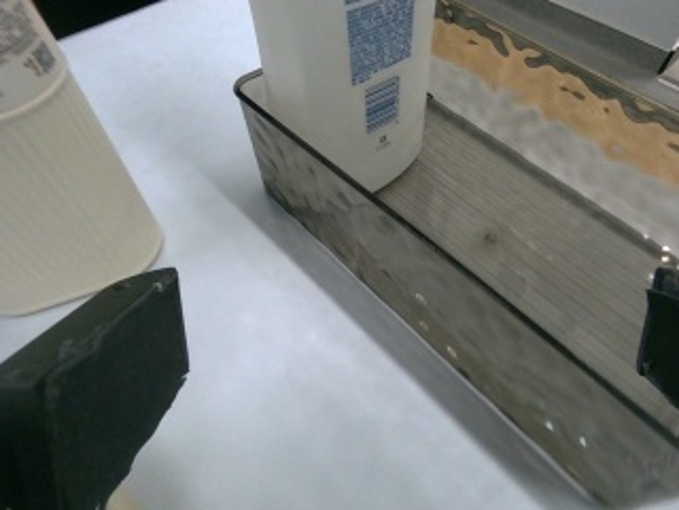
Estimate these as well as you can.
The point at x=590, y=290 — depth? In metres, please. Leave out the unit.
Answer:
0.247
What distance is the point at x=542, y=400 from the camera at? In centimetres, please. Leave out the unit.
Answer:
17.5
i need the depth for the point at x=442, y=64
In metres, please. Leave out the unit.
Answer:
0.322
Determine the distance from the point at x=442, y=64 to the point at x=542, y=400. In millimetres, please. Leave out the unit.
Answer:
241
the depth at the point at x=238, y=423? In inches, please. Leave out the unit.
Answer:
8.6
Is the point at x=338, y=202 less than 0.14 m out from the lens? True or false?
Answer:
False
